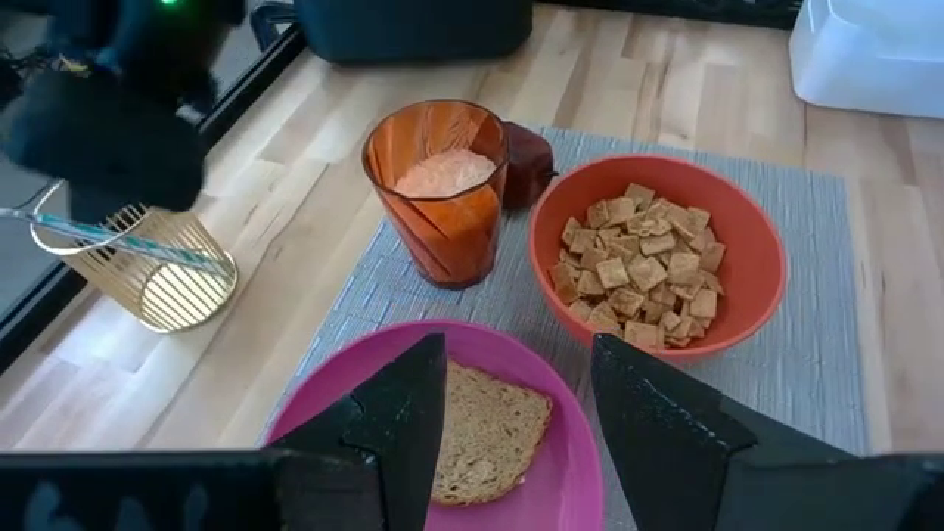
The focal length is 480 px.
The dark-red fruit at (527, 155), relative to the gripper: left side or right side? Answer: right
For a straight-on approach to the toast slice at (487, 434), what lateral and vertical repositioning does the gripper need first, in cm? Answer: 0.4 cm left and 12.8 cm down
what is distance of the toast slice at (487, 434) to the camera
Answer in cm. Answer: 27.6 cm
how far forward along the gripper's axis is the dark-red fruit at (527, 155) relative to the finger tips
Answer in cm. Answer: 28.0 cm
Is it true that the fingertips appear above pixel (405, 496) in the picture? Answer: yes
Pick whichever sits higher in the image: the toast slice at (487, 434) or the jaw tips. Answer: the jaw tips
